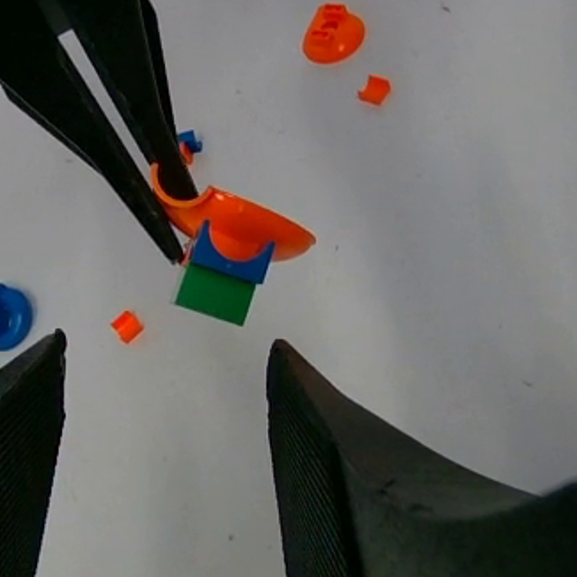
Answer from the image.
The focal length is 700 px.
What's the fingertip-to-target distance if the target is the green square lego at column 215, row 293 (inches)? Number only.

1.1

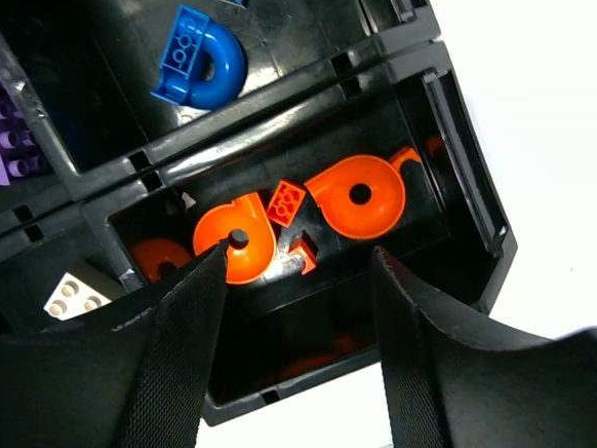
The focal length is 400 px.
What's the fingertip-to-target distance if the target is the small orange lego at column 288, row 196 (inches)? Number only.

3.5

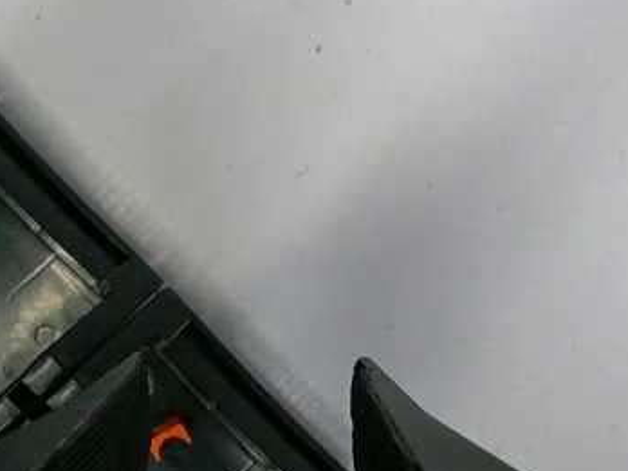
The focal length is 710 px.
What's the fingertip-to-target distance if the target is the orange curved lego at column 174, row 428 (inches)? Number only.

5.9

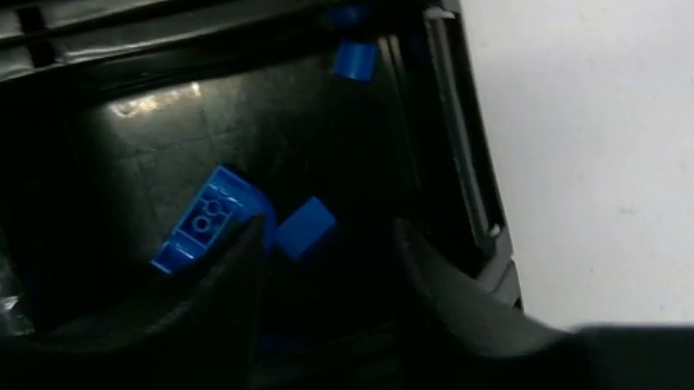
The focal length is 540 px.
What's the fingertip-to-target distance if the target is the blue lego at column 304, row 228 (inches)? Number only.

3.4

